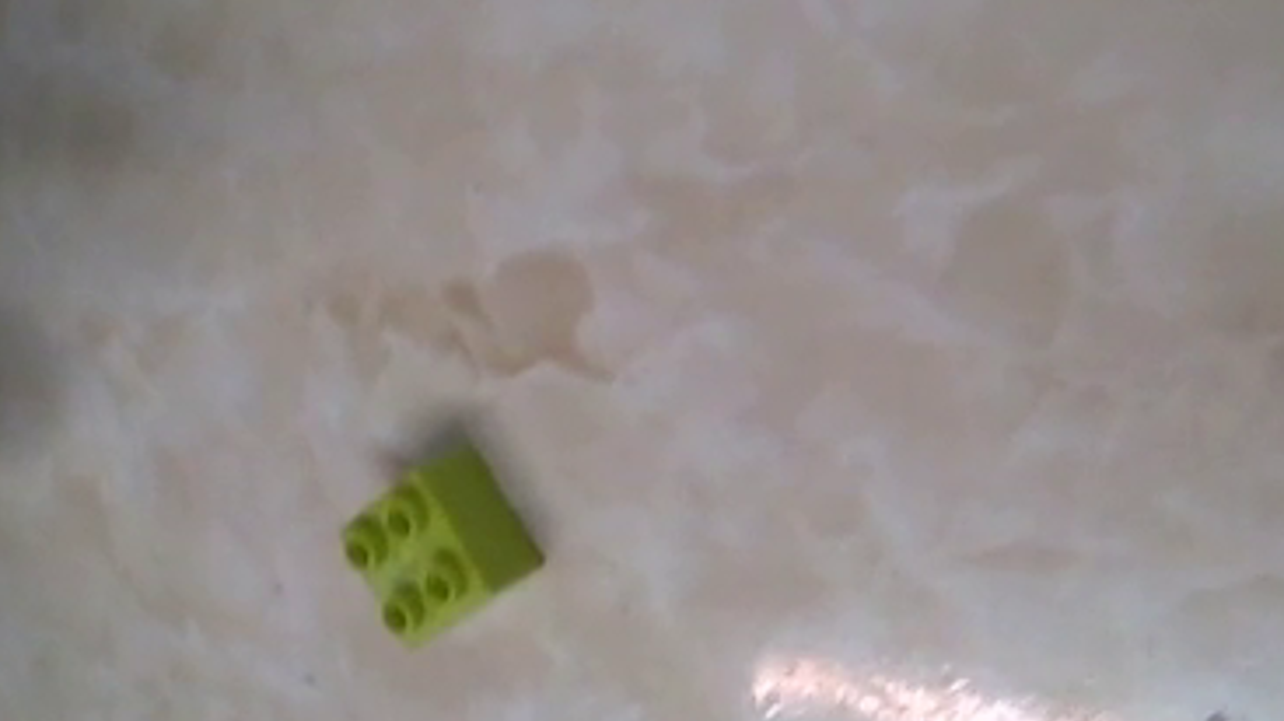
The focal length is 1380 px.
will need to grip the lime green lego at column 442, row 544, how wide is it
3.6 cm
